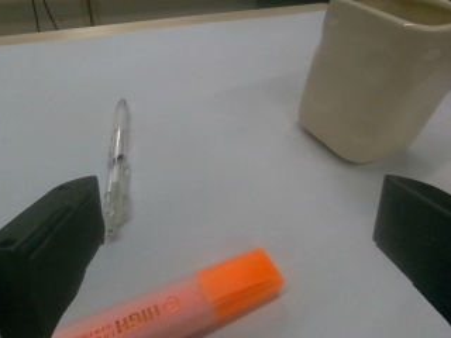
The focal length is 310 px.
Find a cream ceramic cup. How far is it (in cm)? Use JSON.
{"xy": [398, 45], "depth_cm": 17.7}
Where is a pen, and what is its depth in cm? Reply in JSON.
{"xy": [116, 195], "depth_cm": 19.3}
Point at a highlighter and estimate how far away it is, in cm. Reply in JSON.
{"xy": [195, 304], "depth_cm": 14.2}
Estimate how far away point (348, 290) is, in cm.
16.8
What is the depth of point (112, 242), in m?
0.179
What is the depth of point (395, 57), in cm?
18.0
